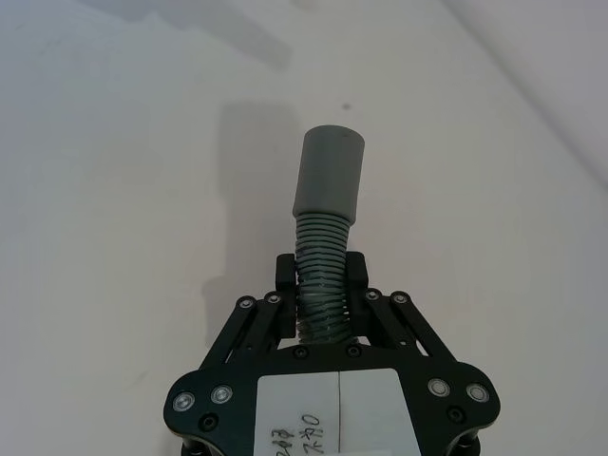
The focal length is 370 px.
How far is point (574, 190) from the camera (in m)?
0.238
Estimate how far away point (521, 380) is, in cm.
19.7
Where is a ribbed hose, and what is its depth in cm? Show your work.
Pixel: (321, 233)
Edge pixels: (298, 278), (343, 277)
Span in pixels = sqrt((343 - 298)^2 + (278 - 277)^2) = 45 px
Real span ≈ 1.9 cm
Depth = focal length * real span / span in pixels = 370 * 1.9 / 45 = 15.6 cm
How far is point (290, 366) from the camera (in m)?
0.109
